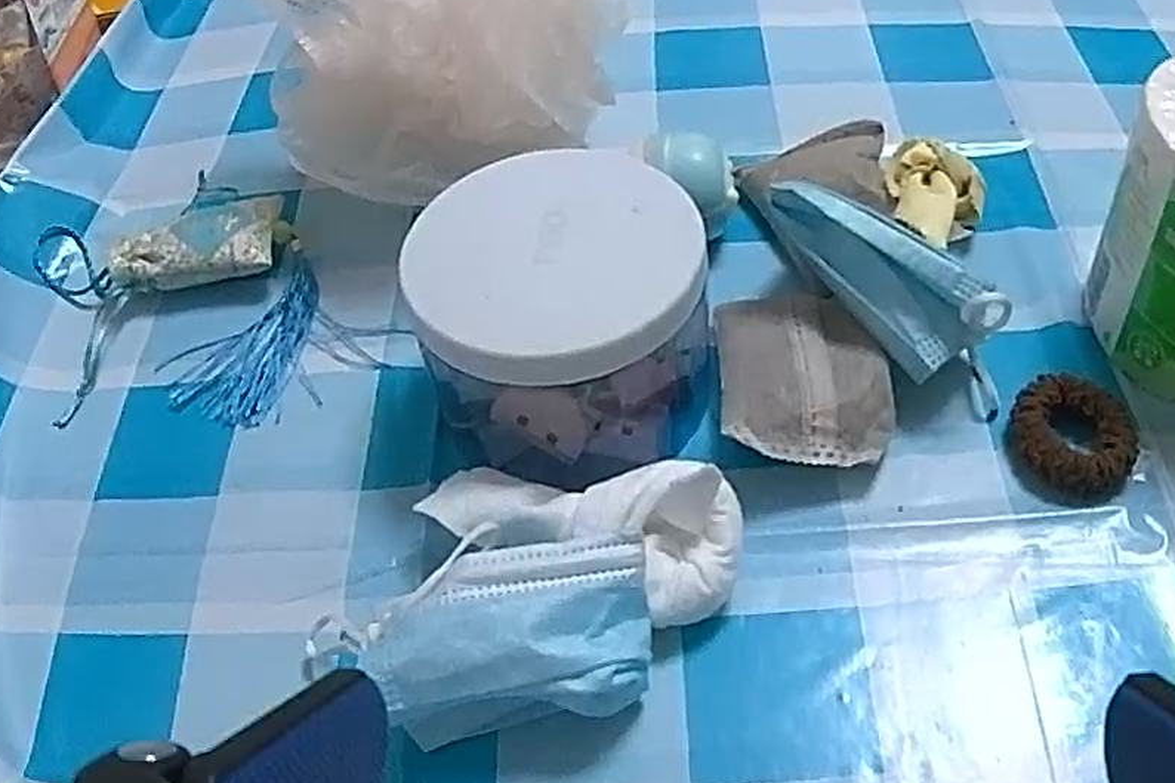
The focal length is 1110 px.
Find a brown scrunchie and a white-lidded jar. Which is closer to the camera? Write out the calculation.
Brown scrunchie: at (1070, 438), depth ≈ 38.3 cm
White-lidded jar: at (555, 298), depth ≈ 33.3 cm
Comparison: 33.3 < 38.3
Answer: white-lidded jar
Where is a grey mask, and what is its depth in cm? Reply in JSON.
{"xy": [807, 379], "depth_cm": 37.2}
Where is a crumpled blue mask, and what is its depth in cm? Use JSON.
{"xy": [508, 649], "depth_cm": 28.7}
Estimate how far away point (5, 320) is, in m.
0.404
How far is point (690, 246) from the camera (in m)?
0.347
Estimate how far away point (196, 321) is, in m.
0.426
